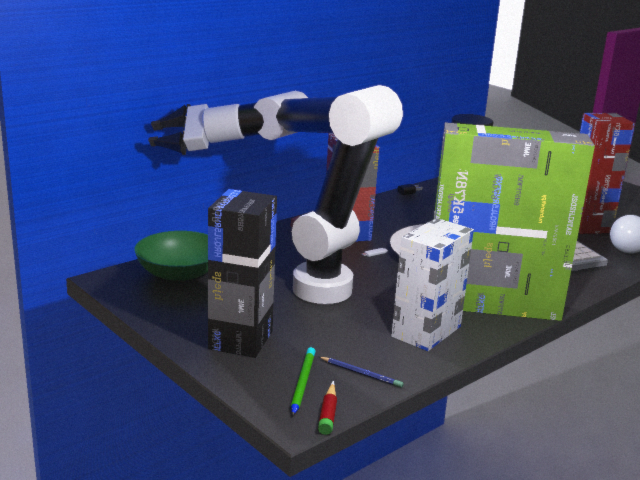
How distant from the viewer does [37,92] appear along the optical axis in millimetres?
1316

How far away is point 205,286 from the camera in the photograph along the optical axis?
128.0 cm

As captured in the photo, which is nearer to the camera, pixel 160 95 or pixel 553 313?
pixel 553 313

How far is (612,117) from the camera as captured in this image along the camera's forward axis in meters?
1.508

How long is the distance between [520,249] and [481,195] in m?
0.099

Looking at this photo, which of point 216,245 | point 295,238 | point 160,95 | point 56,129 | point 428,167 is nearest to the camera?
point 216,245

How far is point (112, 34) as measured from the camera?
4.483 feet

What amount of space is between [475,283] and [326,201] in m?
0.249

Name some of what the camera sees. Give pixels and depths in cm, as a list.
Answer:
- box (605, 169): 150.5 cm

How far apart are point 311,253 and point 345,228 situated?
0.200 ft

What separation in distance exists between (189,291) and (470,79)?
104.1cm

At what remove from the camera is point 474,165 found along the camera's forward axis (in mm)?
1160

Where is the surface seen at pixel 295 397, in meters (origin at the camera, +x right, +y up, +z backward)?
(-0.029, -0.187, -1.005)

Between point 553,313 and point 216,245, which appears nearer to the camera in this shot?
point 216,245

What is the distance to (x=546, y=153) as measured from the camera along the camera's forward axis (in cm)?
114.3

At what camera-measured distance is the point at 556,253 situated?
119.7cm

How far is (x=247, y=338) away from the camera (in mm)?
1092

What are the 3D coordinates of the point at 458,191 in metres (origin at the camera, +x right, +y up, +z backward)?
(0.192, 0.067, -1.178)
